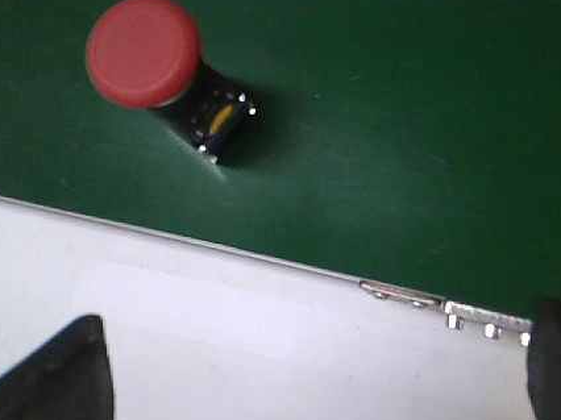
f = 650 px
The nearer to the camera, of the point at (473, 303) and the point at (87, 339), is the point at (87, 339).
Given the point at (348, 171) and the point at (340, 327), the farther one from the lens is the point at (340, 327).
In this photo, of the point at (481, 328) and the point at (365, 178), the more distant one is the point at (481, 328).
The distance separating the point at (333, 181) and the point at (473, 303) is roughly 74 millimeters.
The point at (333, 181) lies at roughly 268 millimeters from the camera.
